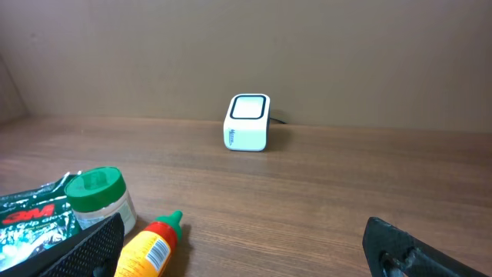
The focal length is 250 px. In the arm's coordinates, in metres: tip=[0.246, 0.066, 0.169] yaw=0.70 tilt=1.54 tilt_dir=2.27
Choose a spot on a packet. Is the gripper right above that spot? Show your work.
Packet: at (38, 221)
Spot straight below the gripper: below the image
Error right in the image ≈ -0.301 m
Error up in the image ≈ 0.189 m
Image right, in the arm's axes = (cos(yaw), sin(yaw)) = (cos(0.70), sin(0.70)) = (0.765, 0.644)
Image up, in the arm's axes = (-sin(yaw), cos(yaw)) = (-0.644, 0.765)
Move = error right × image right + error up × image up = -0.301 × (0.765, 0.644) + 0.189 × (-0.644, 0.765) = (-0.352, -0.049) m
New position = tip + move = (0.246, 0.066) + (-0.352, -0.049) = (-0.106, 0.017) m
Distance to move = √((-0.352)² + (-0.049)²) = 0.355 m
Lined up (within 0.02 m)? 0.355 ≥ 0.02, so no
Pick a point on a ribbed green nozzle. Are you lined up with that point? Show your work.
Ribbed green nozzle: at (171, 220)
Spot straight below the gripper: below the image
Error right in the image ≈ -0.101 m
Error up in the image ≈ 0.165 m
Image right, in the arm's axes = (cos(yaw), sin(yaw)) = (cos(0.70), sin(0.70)) = (0.765, 0.644)
Image up, in the arm's axes = (-sin(yaw), cos(yaw)) = (-0.644, 0.765)
Move = error right × image right + error up × image up = -0.101 × (0.765, 0.644) + 0.165 × (-0.644, 0.765) = (-0.184, 0.061) m
New position = tip + move = (0.246, 0.066) + (-0.184, 0.061) = (0.062, 0.127) m
Distance to move = √((-0.184)² + 0.061²) = 0.194 m
Lined up (within 0.02 m)? 0.194 ≥ 0.02, so no
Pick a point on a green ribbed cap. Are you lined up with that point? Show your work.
Green ribbed cap: at (94, 189)
Spot straight below the gripper: below the image
Error right in the image ≈ -0.185 m
Error up in the image ≈ 0.168 m
Image right, in the arm's axes = (cos(yaw), sin(yaw)) = (cos(0.70), sin(0.70)) = (0.765, 0.644)
Image up, in the arm's axes = (-sin(yaw), cos(yaw)) = (-0.644, 0.765)
Move = error right × image right + error up × image up = -0.185 × (0.765, 0.644) + 0.168 × (-0.644, 0.765) = (-0.250, 0.009) m
New position = tip + move = (0.246, 0.066) + (-0.250, 0.009) = (-0.004, 0.075) m
Distance to move = √((-0.250)² + 0.009²) = 0.250 m
Lined up (within 0.02 m)? 0.250 ≥ 0.02, so no
